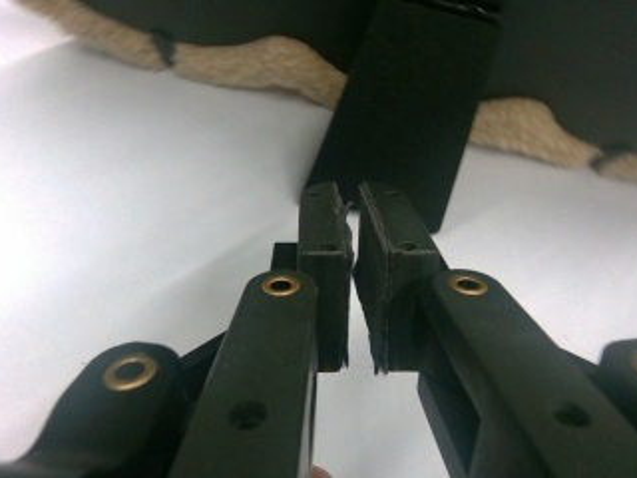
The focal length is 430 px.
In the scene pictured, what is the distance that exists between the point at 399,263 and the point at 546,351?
0.096 ft

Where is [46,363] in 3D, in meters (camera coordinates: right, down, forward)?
(-0.080, 0.037, 0.126)

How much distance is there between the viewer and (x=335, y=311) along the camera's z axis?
86 millimetres

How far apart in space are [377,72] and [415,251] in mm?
115

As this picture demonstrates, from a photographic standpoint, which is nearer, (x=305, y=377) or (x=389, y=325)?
(x=305, y=377)

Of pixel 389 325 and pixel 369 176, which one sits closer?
pixel 389 325

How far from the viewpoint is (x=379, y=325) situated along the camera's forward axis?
0.088 meters

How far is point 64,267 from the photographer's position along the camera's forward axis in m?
0.141

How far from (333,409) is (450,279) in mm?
74

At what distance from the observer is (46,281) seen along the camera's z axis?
0.454 feet

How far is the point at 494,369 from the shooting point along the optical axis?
2.28 inches

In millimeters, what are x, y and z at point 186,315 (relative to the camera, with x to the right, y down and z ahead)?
(-43, 25, 140)

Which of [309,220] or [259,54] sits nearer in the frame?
[309,220]

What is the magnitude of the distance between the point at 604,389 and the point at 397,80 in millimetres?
141

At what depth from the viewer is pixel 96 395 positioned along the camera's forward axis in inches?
2.24

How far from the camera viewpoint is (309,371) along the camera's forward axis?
6.1 cm

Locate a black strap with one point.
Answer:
(411, 110)

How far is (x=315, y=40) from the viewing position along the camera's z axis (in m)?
0.187
